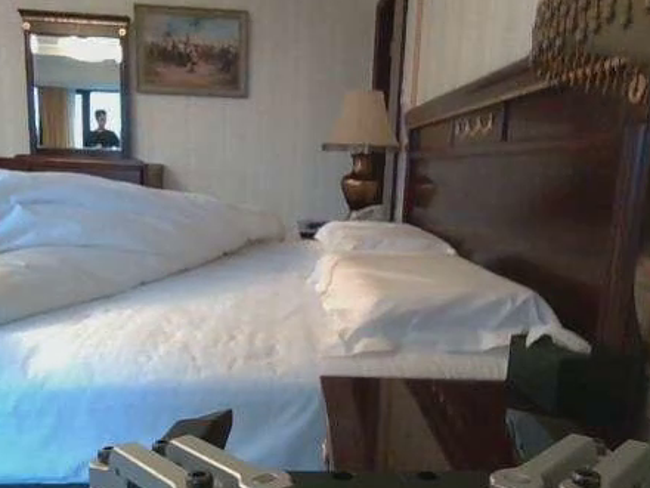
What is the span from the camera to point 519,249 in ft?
4.694

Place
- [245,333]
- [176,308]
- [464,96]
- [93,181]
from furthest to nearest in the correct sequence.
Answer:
[464,96], [93,181], [176,308], [245,333]

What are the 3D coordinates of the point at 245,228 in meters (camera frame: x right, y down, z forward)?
(-0.284, -0.054, 2.128)

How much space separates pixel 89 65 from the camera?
14.043 ft

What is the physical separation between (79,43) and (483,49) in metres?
3.347

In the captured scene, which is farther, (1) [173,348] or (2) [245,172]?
(2) [245,172]

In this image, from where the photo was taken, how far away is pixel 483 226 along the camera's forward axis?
170.5 cm

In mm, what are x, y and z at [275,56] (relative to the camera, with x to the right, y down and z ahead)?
(-357, -1369, 4378)

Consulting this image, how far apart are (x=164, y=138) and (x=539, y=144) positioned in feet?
11.636

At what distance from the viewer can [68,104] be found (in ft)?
14.146

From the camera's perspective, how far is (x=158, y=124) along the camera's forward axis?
4.395m

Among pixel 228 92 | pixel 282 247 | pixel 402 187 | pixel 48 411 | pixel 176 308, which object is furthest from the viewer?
pixel 228 92

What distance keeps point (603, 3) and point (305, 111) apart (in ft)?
13.664

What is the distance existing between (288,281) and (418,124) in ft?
3.778

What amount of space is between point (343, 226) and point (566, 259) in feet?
4.054

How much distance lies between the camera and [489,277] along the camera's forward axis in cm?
123.7

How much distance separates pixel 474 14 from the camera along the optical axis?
6.641 feet

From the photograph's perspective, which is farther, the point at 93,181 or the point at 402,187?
the point at 402,187

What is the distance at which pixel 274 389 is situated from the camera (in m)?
0.948

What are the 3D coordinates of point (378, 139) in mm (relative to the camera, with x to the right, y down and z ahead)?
(286, -541, 3068)

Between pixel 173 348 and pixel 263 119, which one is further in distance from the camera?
pixel 263 119

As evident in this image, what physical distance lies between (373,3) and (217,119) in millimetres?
1420

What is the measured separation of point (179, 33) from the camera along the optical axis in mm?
4309
